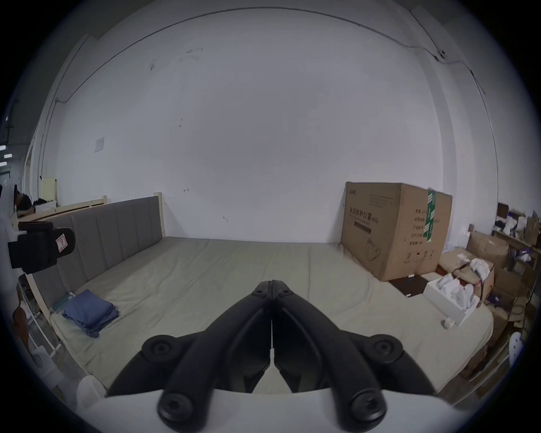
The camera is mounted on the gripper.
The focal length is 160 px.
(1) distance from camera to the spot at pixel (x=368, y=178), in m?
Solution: That's 1.096 metres.
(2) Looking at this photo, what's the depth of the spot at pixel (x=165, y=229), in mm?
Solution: Approximately 1207 millimetres.
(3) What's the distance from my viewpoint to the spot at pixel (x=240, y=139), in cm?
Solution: Roughly 107.9 centimetres from the viewpoint.
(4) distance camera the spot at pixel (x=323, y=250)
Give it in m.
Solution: Maybe 1.048 metres.
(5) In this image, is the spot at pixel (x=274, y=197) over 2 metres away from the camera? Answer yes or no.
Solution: no
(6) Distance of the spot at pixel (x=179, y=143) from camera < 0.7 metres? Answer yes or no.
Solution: no
